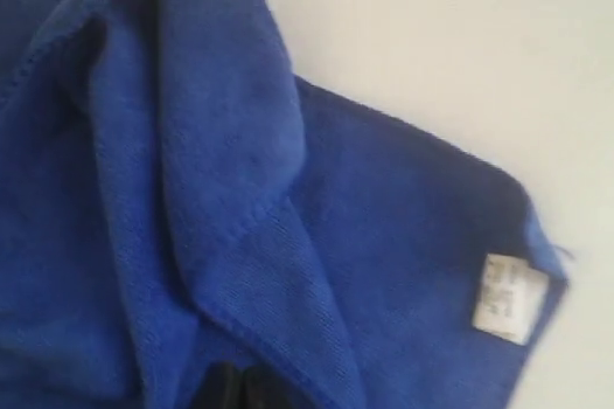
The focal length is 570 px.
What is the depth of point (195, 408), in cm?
9.5
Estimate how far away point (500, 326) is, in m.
0.195
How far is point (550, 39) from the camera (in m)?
0.205
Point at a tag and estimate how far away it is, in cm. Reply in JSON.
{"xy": [502, 299], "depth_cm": 19.6}
